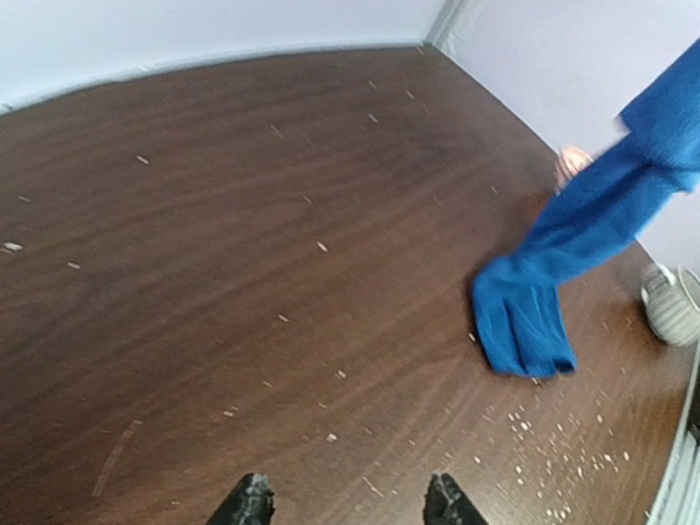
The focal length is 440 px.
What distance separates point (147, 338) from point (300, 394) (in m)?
0.110

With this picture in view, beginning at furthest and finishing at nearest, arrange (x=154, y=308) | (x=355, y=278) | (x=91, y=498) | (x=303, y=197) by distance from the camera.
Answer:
(x=303, y=197) > (x=355, y=278) > (x=154, y=308) > (x=91, y=498)

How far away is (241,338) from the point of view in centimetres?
29.4

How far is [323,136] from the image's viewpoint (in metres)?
0.461

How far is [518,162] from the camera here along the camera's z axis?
598 mm

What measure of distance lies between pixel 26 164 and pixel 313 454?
1.095 ft

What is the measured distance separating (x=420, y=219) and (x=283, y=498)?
0.293 meters

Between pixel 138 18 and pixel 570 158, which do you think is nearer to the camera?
pixel 138 18

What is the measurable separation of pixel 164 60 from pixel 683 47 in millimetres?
750

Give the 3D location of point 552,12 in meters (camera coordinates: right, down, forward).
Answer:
(0.352, -0.435, 0.624)

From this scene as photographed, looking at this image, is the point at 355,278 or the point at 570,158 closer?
the point at 355,278

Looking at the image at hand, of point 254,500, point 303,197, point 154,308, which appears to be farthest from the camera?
point 303,197

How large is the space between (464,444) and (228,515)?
275mm

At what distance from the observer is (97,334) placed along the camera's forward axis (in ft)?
0.837

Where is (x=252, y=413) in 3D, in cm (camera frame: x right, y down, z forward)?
(-6.3, 9.7, 26.7)

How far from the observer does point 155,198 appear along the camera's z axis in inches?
13.18

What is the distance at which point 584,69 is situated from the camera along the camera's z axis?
0.623 metres

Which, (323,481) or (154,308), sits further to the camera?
(154,308)

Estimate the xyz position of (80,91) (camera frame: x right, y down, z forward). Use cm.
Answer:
(-28.0, -17.9, 37.5)

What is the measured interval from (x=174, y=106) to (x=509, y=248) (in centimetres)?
39.1

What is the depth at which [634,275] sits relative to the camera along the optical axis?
1.822 feet

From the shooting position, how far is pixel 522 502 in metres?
0.292

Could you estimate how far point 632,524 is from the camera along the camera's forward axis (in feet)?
1.018
